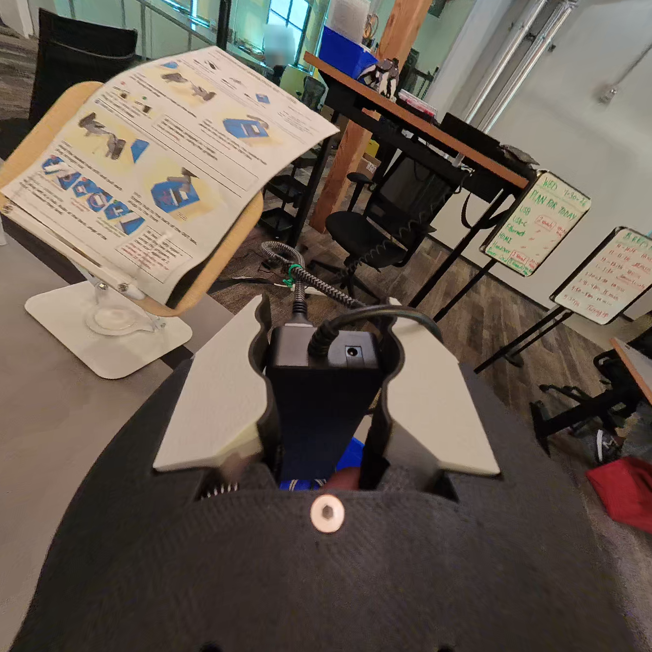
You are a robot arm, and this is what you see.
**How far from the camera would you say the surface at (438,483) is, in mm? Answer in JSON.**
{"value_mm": 63}

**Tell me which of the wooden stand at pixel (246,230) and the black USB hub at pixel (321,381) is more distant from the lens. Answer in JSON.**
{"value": "wooden stand"}

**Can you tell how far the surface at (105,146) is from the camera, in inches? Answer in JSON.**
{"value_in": 15.3}

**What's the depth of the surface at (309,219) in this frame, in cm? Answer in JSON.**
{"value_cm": 279.0}

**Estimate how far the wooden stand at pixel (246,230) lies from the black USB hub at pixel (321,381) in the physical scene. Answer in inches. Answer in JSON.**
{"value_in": 13.1}

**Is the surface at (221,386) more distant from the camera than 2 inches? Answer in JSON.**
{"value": true}

